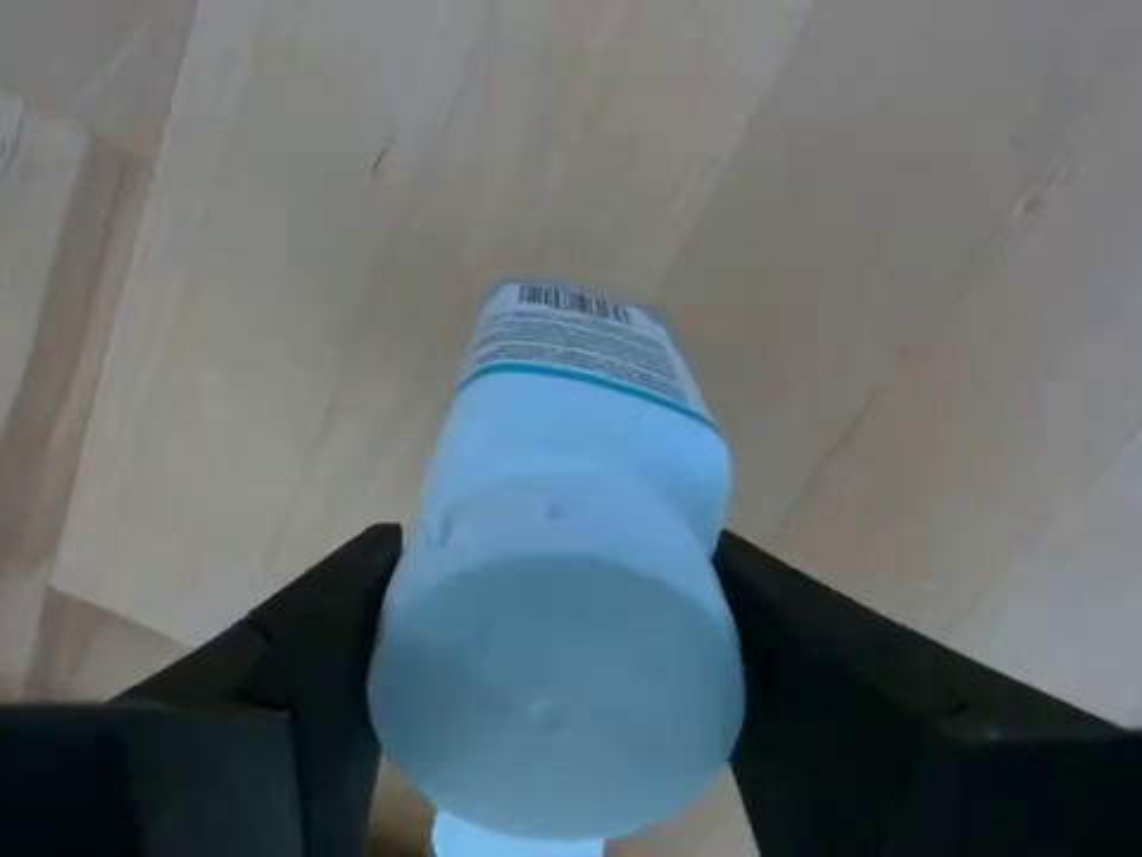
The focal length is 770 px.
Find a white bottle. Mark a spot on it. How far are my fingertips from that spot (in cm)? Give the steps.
Where the fingertips would meet: pixel (554, 570), depth: about 11.0 cm
White bottle: pixel (562, 584), depth: about 7.3 cm
Ahead = object depth - fingertip depth = 7.3 - 11.0 = -3.7 cm
Right of the fingertips: about -0.3 cm
Down from the fingertips: about -0.5 cm
Distance = sqrt(ahead^2 + right^2 + down^2) = sqrt((-3.7)^2 + (-0.3)^2 + (-0.5)^2) = 3.7 cm
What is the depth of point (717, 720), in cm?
7.7
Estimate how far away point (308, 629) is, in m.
0.074
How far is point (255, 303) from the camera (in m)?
0.151
